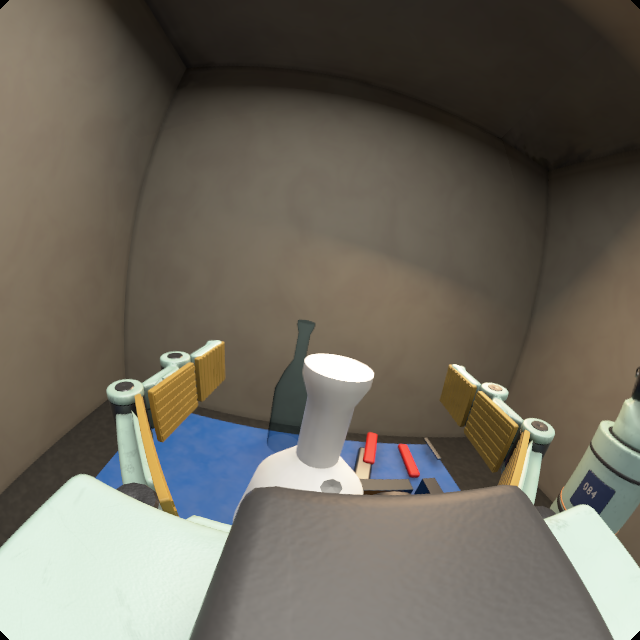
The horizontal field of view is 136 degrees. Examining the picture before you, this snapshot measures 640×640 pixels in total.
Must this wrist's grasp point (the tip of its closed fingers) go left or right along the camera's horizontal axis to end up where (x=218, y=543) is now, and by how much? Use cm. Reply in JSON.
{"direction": "left", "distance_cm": 2.8}

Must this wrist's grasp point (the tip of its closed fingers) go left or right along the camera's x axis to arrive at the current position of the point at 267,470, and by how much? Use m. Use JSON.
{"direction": "left", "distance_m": 0.062}

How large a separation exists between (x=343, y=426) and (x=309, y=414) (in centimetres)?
2.9

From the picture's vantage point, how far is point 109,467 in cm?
41.9

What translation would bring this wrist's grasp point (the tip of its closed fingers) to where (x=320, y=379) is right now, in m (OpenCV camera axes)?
(-0.012, 0.000, -0.015)

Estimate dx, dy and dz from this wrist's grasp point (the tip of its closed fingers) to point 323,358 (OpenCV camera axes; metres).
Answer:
(-0.009, -0.010, 0.020)

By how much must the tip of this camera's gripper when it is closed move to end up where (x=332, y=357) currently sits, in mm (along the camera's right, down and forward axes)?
(-1, -9, 27)

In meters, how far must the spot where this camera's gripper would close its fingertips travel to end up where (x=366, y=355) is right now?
1.779

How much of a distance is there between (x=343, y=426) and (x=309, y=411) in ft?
0.098

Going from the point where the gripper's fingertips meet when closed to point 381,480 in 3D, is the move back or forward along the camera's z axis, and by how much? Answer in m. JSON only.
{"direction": "forward", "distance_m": 0.350}

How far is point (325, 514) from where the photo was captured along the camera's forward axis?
0.74 inches

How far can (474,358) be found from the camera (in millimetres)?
2014

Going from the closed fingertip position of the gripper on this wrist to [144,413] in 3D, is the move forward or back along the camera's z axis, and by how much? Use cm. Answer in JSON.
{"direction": "back", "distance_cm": 10.8}

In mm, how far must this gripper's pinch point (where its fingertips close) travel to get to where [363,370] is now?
25

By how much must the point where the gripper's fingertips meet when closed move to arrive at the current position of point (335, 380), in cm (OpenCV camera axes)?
(-0.1, 0.0, -1.9)

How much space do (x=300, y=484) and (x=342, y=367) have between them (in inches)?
4.27

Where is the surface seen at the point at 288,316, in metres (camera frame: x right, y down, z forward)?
(-0.217, -0.024, 1.841)

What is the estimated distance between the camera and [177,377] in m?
0.134

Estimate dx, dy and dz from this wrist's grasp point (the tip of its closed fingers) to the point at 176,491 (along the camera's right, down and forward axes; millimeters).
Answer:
(-323, 330, 241)

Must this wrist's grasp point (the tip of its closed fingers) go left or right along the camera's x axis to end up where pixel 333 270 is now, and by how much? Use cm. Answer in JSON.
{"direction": "right", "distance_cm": 7.9}
